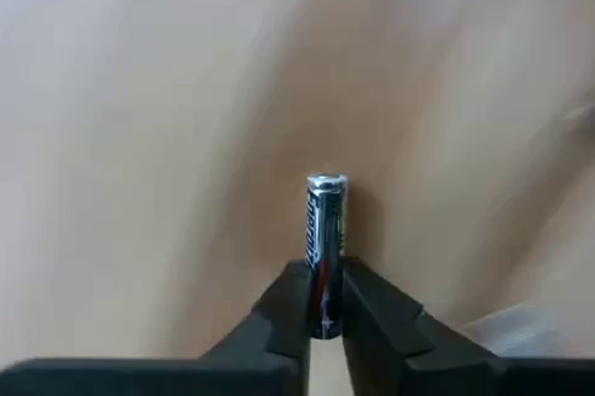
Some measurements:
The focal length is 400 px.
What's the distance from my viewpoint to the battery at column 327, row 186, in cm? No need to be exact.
9 cm

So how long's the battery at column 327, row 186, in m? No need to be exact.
0.04 m

